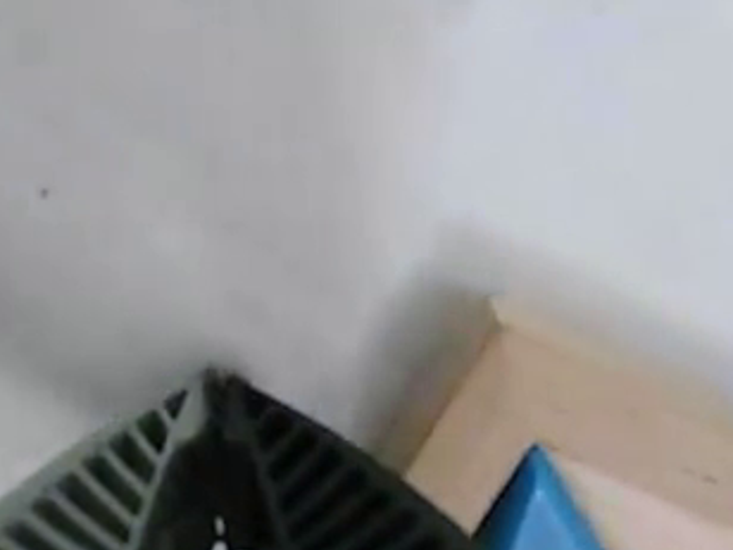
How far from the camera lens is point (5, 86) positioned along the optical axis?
9.3 cm

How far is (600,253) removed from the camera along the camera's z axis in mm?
105

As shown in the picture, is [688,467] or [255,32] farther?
[688,467]

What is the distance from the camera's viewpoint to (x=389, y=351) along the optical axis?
4.24 inches

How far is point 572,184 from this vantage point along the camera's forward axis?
0.335ft

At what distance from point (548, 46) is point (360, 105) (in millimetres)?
17

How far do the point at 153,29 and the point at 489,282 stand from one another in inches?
1.57

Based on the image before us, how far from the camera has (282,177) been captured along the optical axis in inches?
3.91

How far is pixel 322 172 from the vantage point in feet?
0.326

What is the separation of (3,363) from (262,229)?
0.029 metres

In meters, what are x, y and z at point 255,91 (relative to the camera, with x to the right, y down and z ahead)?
(-0.010, -0.017, 0.096)

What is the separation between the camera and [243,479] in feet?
0.348

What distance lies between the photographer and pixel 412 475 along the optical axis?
0.373 feet

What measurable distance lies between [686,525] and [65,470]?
0.065 m

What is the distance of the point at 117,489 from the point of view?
10.1cm

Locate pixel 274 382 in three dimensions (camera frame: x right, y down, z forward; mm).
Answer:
(-9, 11, 108)

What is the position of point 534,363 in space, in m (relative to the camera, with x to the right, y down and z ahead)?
(0.017, 0.009, 0.109)

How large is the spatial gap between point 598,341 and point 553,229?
1.3 cm

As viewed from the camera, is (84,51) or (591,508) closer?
(84,51)
